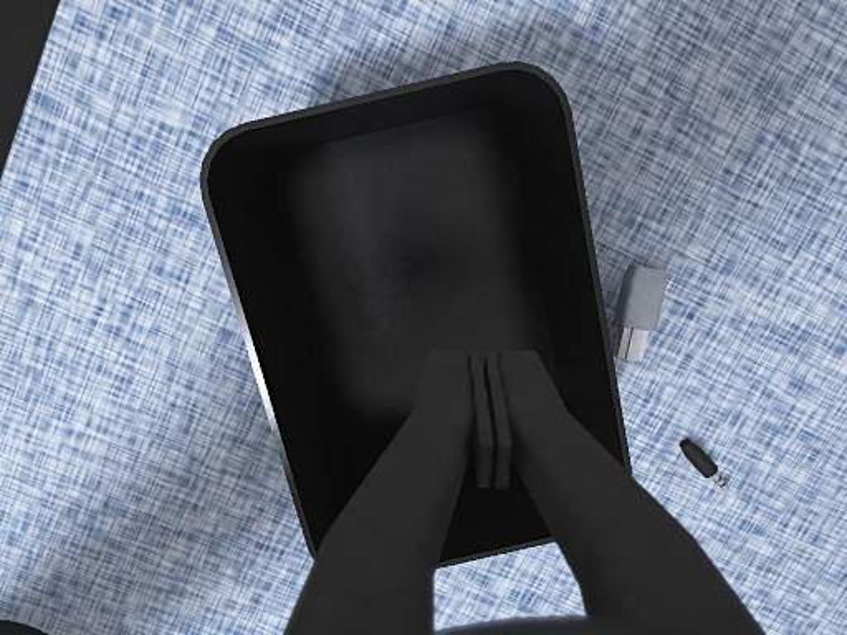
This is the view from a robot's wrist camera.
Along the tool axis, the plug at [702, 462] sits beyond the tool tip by 0.125 meters.
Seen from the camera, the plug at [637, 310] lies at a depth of 0.261 meters.
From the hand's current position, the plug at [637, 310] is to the right.
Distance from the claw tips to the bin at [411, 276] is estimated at 0.154 meters.
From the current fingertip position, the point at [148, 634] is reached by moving 0.152 meters to the left, 0.218 meters down and 0.095 meters forward.
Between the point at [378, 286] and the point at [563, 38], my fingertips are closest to the point at [378, 286].
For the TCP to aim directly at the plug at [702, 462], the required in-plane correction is 0.120 meters to the right and 0.129 meters down.
